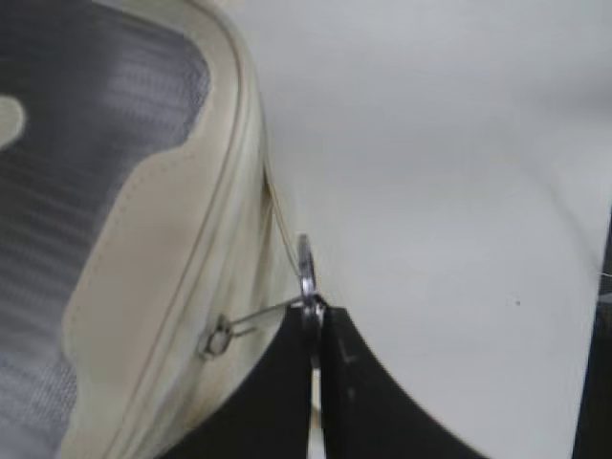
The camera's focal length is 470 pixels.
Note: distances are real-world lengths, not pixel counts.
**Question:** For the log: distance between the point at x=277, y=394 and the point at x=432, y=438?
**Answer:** 2.6 centimetres

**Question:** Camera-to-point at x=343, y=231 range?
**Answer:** 27.3 centimetres

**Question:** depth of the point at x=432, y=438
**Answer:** 6.6 centimetres

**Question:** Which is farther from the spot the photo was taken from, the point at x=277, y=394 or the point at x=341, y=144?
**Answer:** the point at x=341, y=144

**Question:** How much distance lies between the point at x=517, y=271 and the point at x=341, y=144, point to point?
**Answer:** 12.3 centimetres

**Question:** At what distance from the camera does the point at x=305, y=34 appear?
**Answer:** 31.8 centimetres

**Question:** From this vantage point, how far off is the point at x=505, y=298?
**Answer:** 25.2 centimetres

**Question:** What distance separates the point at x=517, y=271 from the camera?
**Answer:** 25.6 centimetres

